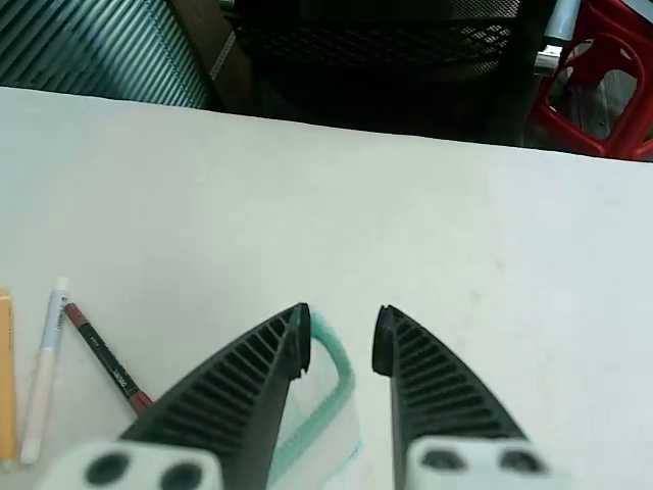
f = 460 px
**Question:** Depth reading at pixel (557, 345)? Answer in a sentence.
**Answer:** The camera is separated from pixel (557, 345) by 33.9 cm.

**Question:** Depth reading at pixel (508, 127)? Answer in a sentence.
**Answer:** The camera is separated from pixel (508, 127) by 76.9 cm.

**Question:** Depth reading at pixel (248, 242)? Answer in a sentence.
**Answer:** The camera is separated from pixel (248, 242) by 39.1 cm.

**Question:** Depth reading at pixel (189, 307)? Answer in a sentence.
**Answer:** The camera is separated from pixel (189, 307) by 36.5 cm.

